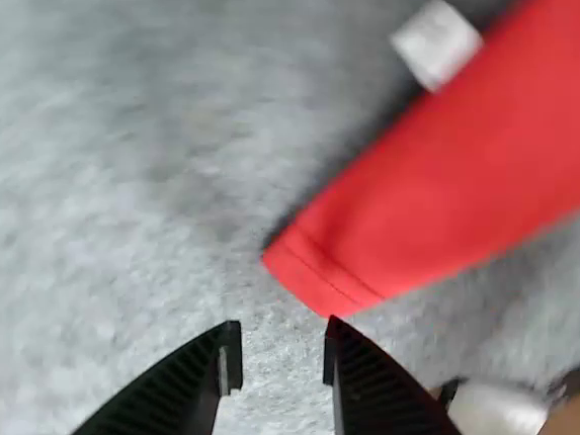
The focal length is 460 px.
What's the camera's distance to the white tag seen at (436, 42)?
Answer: The white tag seen at (436, 42) sits 12.4 cm from the camera.
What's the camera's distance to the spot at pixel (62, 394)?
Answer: The spot at pixel (62, 394) sits 17.1 cm from the camera.
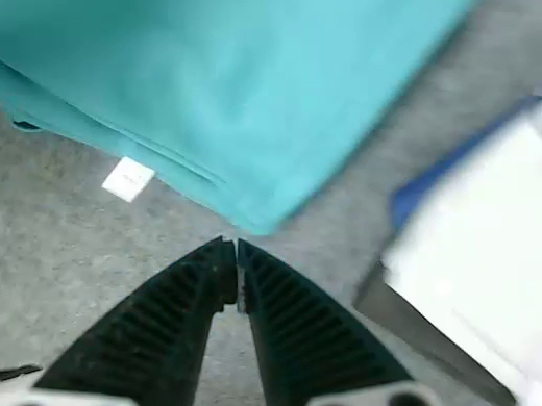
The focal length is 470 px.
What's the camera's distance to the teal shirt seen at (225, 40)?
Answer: The teal shirt seen at (225, 40) sits 19.6 cm from the camera.
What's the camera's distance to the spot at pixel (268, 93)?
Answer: The spot at pixel (268, 93) sits 20.6 cm from the camera.
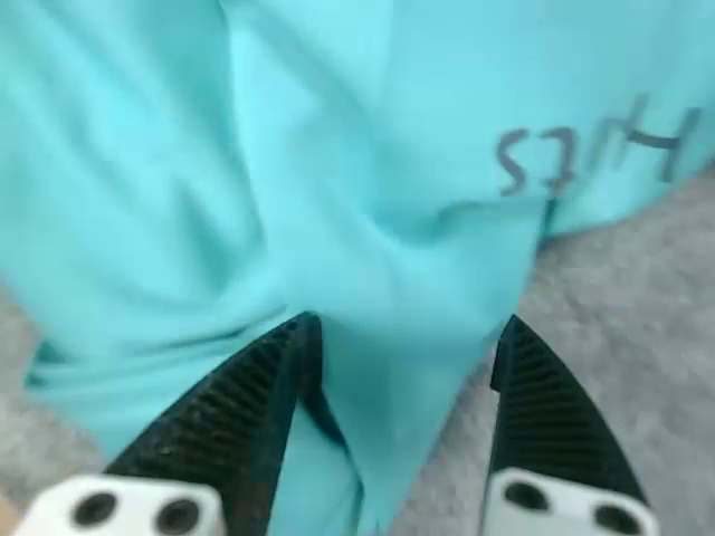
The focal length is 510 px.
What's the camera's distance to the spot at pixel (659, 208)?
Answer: The spot at pixel (659, 208) sits 14.8 cm from the camera.
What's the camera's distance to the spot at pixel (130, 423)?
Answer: The spot at pixel (130, 423) sits 15.6 cm from the camera.
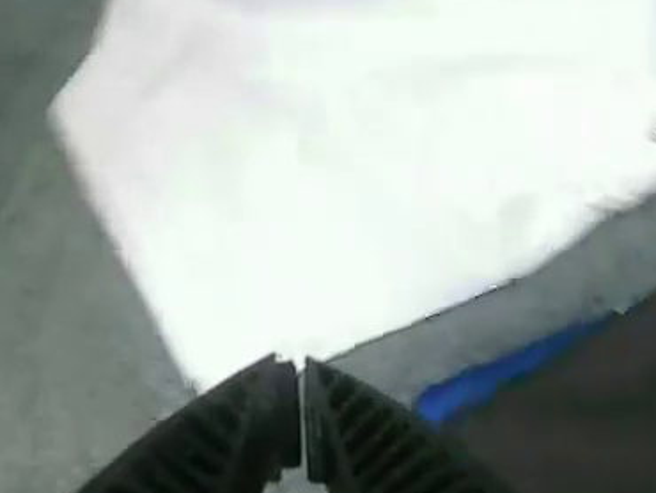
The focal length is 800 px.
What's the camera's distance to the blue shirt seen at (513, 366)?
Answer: The blue shirt seen at (513, 366) sits 26.0 cm from the camera.
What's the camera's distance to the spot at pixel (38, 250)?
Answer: The spot at pixel (38, 250) sits 24.2 cm from the camera.
